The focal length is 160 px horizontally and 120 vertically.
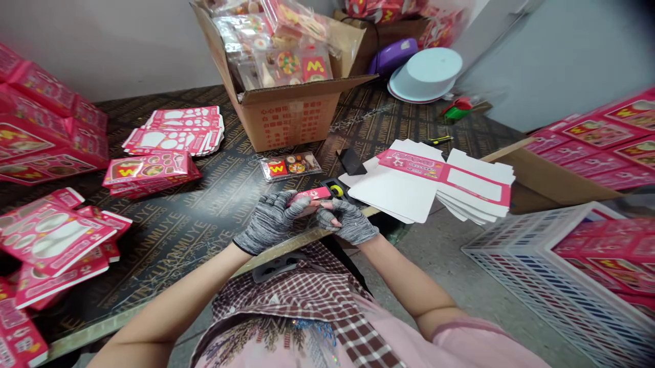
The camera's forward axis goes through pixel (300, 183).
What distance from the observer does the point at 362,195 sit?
1.640 ft

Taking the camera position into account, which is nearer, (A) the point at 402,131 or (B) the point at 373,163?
(B) the point at 373,163

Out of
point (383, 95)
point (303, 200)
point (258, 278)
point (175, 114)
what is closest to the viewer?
point (303, 200)

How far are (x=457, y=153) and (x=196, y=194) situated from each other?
35.54 inches

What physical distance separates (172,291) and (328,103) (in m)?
0.640

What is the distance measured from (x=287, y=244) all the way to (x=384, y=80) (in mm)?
1159

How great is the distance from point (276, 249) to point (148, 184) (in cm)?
41.4

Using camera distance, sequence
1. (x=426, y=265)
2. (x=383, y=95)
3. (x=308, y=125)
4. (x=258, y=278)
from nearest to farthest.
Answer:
(x=258, y=278) < (x=308, y=125) < (x=383, y=95) < (x=426, y=265)

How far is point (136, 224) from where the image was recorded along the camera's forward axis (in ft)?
1.420

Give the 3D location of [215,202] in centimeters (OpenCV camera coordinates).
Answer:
(-25.4, 7.7, 48.6)

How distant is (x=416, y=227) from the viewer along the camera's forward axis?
1078 millimetres

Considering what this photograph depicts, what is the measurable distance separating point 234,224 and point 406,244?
1.118 metres

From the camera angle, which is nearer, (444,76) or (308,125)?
(308,125)

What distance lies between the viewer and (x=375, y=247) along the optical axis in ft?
0.919

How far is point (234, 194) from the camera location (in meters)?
0.504

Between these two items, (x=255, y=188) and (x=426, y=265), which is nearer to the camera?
(x=255, y=188)

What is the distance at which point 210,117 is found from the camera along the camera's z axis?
0.645 m

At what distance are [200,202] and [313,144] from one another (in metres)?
0.461

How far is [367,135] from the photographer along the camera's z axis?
2.174 ft

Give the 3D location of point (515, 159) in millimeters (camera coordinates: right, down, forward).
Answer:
(1375, -199, 1044)

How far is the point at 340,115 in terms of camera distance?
72.6 centimetres

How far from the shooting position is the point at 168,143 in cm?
54.7

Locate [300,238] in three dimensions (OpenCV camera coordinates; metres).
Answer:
(0.001, 0.190, 0.424)
